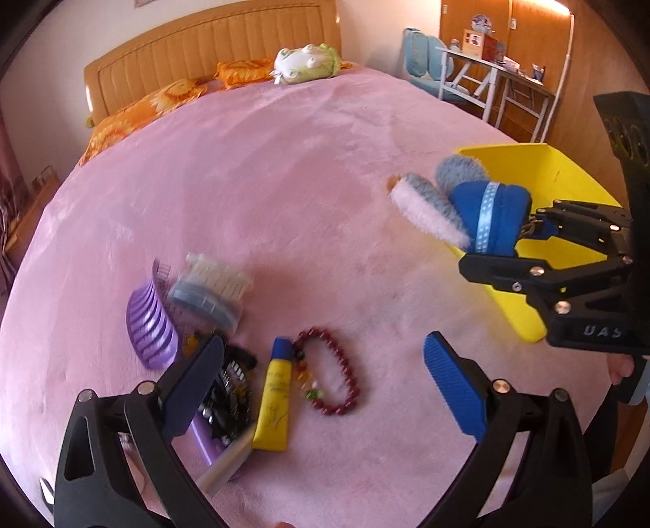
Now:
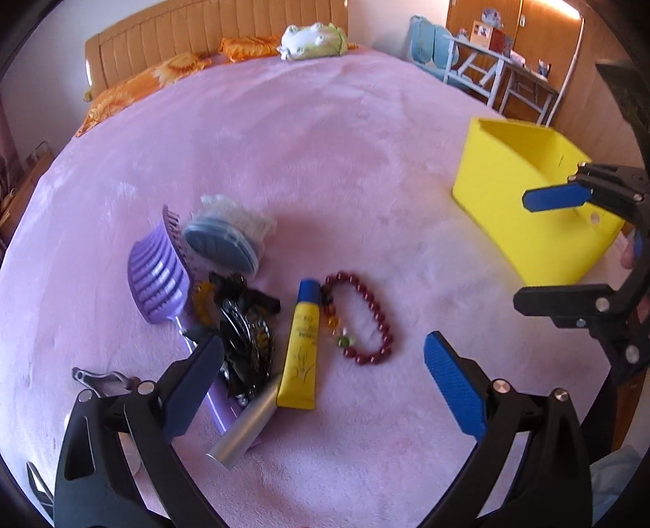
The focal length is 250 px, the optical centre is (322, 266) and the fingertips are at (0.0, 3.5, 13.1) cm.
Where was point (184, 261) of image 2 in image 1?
[173, 318]
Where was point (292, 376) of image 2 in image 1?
[265, 424]
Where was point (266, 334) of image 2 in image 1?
[244, 386]
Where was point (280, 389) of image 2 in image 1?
[255, 434]
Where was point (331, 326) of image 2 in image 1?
[302, 380]
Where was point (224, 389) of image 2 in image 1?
[209, 429]
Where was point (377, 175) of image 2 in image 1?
[359, 217]
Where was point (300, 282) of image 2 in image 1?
[275, 339]
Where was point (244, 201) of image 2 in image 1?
[227, 252]
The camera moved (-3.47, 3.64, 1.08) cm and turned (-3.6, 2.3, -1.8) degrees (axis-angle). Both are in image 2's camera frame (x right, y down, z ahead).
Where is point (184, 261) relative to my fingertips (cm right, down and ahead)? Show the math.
In image 1: (173, 318)
Lens distortion: too large to triangulate
Estimated depth ≈ 17.9 cm
Right of the camera ≈ -11.1 cm
Down from the camera ≈ -0.4 cm
Offset = (right, down, depth) - fingertips = (-11.1, -0.4, 17.9) - (0.0, 3.5, 13.1) = (-11.1, -3.9, 4.8) cm
Is that point where the fingertips would close? no
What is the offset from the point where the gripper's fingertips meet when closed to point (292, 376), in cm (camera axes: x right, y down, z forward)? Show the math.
In image 1: (265, 424)
Lens distortion: too large to triangulate
Estimated depth ≈ 15.7 cm
Right of the camera ≈ -2.0 cm
Down from the camera ≈ 7.5 cm
Offset = (right, down, depth) - fingertips = (-2.0, 7.5, 15.7) - (0.0, 3.5, 13.1) = (-2.0, 4.0, 2.6) cm
Is that point where the fingertips would close? no
